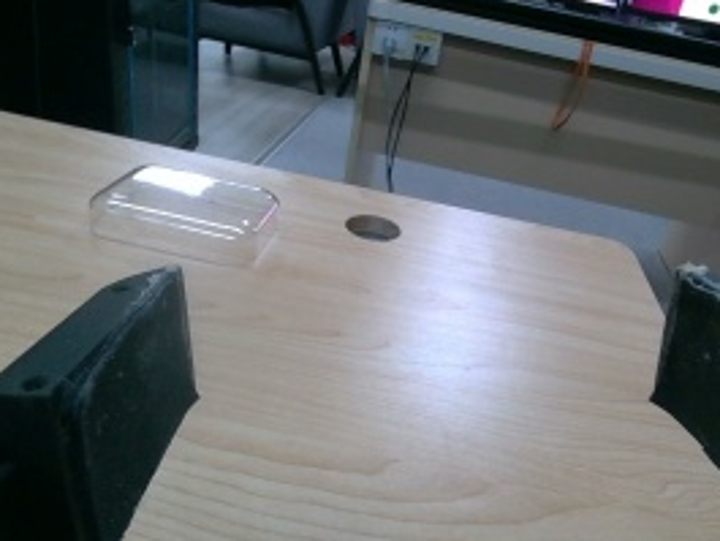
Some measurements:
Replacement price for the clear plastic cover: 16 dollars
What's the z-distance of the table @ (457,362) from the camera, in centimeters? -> 37.2 centimetres
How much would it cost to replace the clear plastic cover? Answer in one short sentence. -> Replacing the clear plastic cover would cost 16 dollars.
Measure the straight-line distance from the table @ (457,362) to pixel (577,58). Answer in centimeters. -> 117.6 centimetres
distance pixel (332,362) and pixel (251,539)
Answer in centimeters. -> 12.6 centimetres
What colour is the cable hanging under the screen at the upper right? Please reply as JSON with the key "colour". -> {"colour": "orange"}
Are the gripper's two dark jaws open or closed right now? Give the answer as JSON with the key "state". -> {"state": "open"}
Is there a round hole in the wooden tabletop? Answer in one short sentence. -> Yes, there is a round hole in the tabletop.
